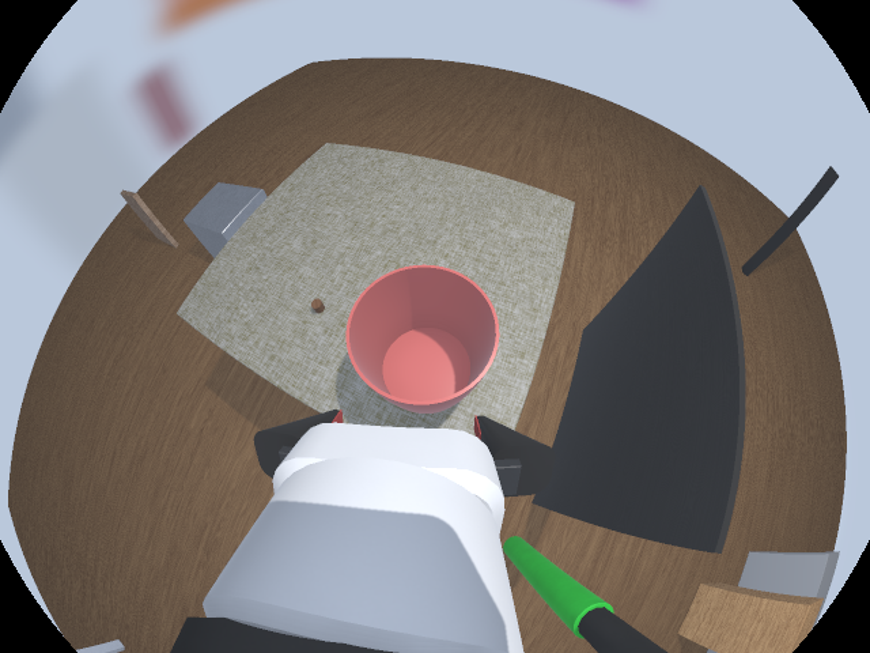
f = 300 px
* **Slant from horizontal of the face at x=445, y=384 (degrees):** 0
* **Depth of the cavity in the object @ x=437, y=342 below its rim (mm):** 178
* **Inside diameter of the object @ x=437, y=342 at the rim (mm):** 204
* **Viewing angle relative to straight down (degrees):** 26
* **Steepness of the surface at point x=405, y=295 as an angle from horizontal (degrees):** 85
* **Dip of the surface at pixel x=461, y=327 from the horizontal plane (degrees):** 83
